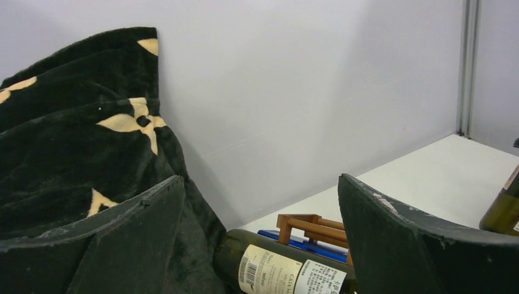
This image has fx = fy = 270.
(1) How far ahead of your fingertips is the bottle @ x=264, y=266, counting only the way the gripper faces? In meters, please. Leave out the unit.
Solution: 0.007
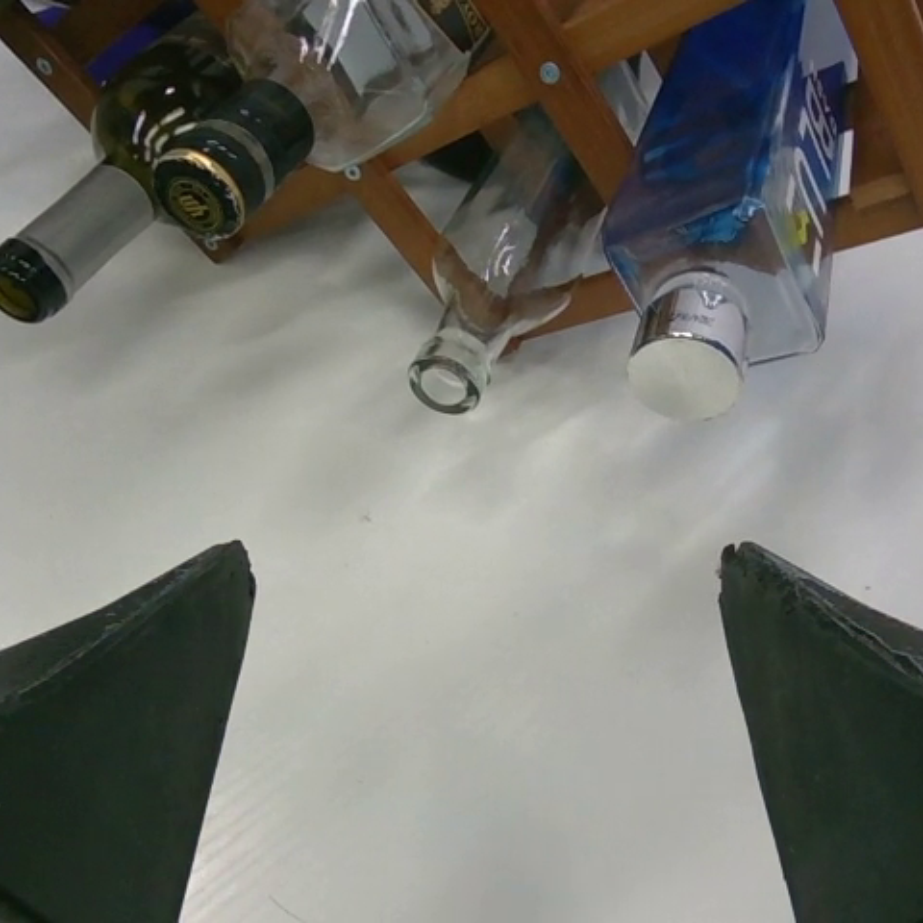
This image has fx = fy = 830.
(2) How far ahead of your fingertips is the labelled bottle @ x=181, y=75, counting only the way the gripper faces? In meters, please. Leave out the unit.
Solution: 0.266
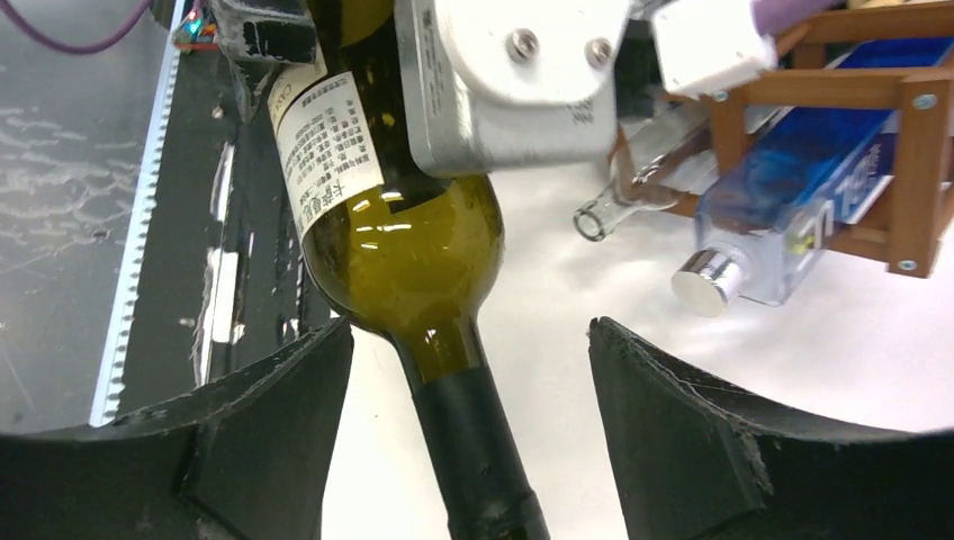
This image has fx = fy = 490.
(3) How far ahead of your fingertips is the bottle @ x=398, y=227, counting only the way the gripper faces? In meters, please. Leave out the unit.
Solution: 0.025
